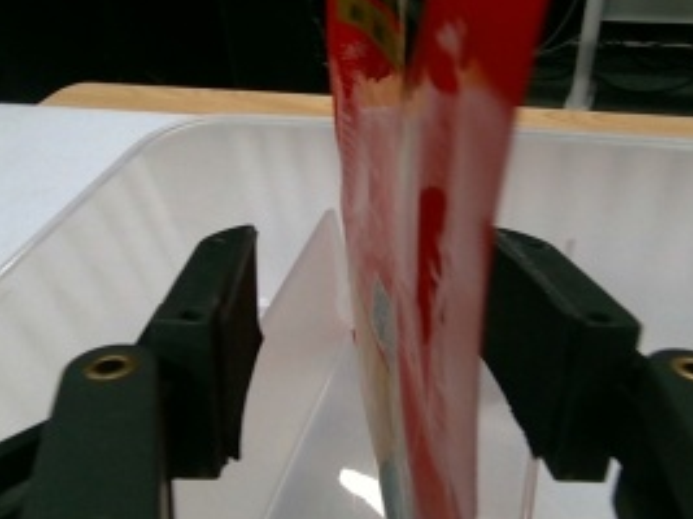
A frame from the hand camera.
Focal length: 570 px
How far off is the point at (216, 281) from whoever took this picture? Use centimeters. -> ~8.3 cm
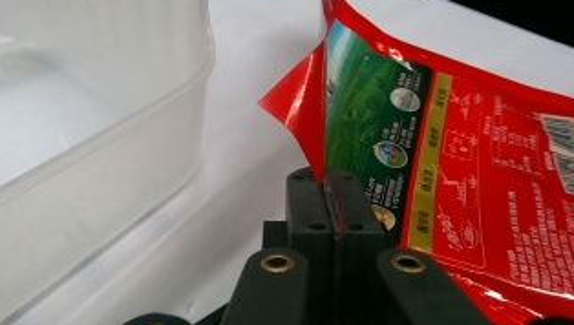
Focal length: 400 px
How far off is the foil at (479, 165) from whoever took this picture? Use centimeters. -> ~16.4 cm
